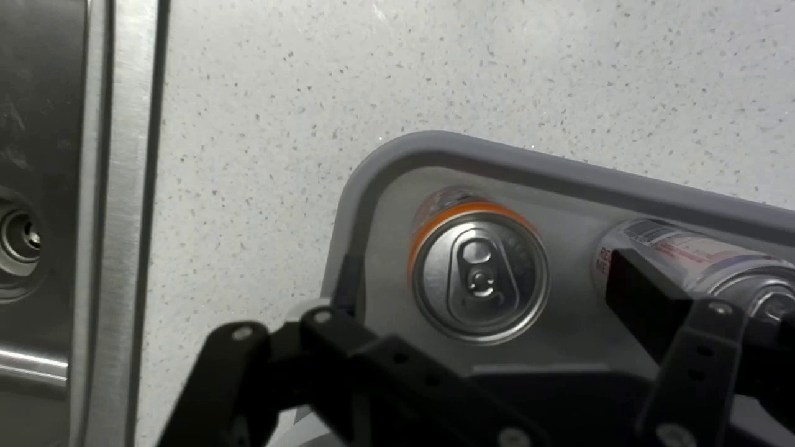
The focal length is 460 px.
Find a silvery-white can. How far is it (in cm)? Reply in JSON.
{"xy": [479, 269], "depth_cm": 20.0}
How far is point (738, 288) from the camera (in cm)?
16.8
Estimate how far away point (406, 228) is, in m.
0.273
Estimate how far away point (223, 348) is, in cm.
10.3
